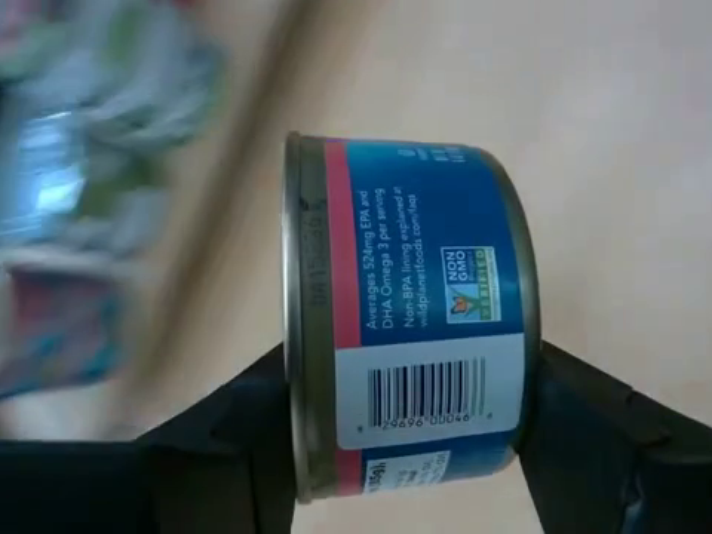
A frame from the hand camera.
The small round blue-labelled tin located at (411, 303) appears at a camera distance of 8.1 centimeters.
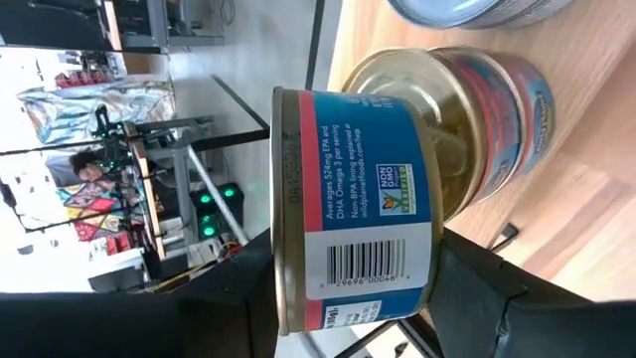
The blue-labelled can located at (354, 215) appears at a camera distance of 8.2 centimeters.
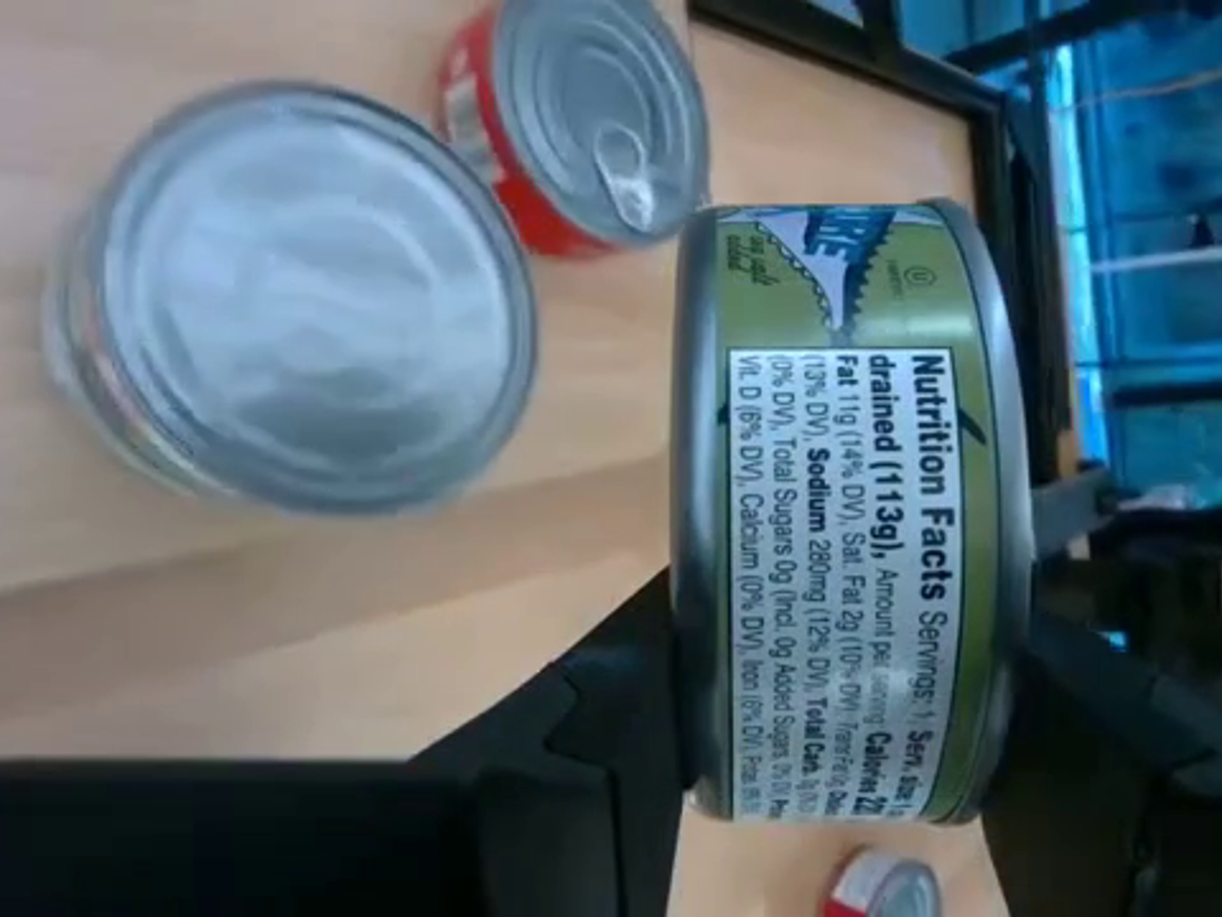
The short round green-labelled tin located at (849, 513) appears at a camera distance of 7.1 centimeters.
